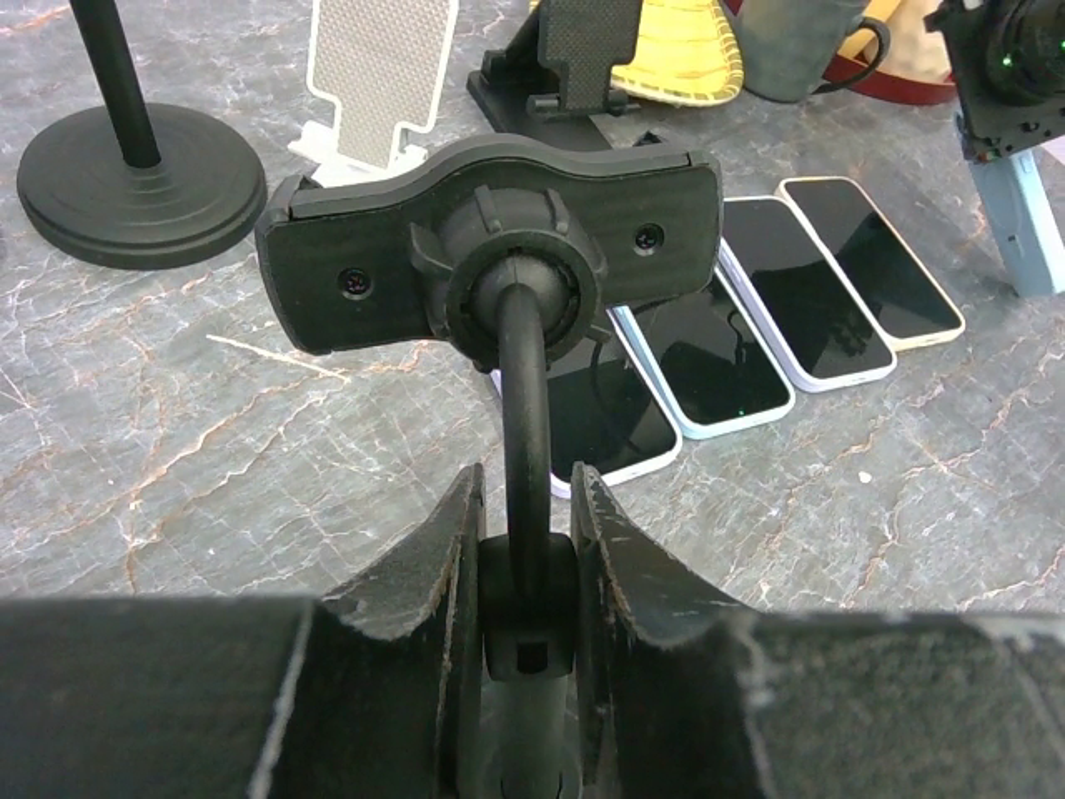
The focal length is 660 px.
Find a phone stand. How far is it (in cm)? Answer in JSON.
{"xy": [378, 74], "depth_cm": 31.1}
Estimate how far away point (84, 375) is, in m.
0.280
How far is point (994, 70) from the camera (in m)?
0.352
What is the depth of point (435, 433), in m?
0.305
